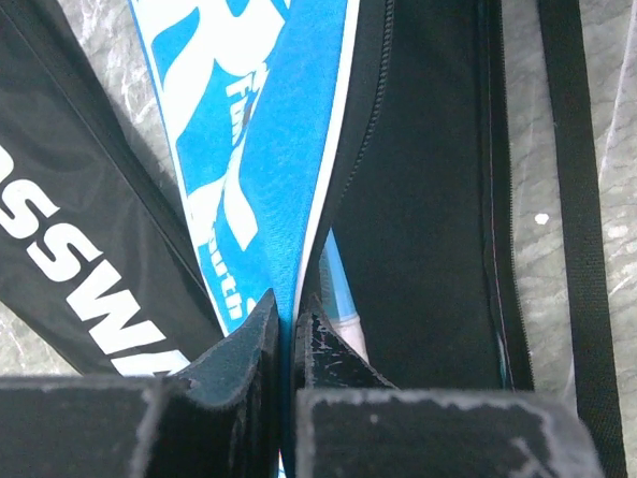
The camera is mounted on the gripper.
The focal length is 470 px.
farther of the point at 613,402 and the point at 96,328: The point at 96,328
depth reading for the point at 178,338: 11.6 inches
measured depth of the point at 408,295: 11.0 inches
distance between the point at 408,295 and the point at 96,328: 8.3 inches
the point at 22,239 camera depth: 12.7 inches
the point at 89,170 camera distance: 11.8 inches
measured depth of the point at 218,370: 3.2 inches
